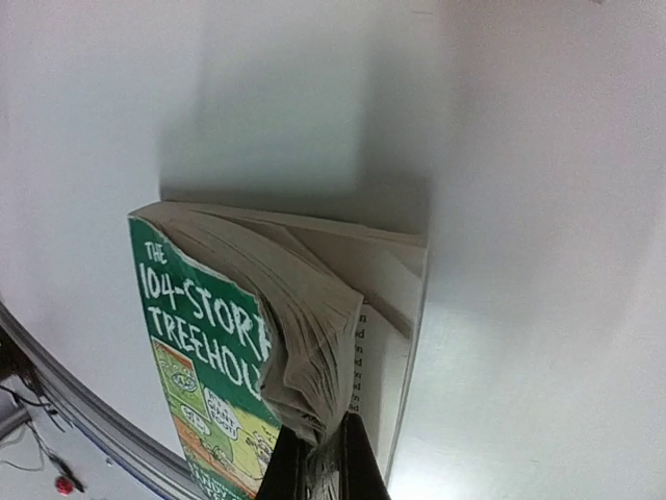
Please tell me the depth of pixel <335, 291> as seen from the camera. 11.1 centimetres
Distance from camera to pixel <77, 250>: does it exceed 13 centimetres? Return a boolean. true
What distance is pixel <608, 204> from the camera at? 9.0 centimetres
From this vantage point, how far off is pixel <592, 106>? 8.3 centimetres
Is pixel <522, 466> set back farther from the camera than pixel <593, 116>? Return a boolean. true
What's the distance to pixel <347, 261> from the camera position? 11.9 centimetres
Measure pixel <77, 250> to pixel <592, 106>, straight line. 30.5 centimetres
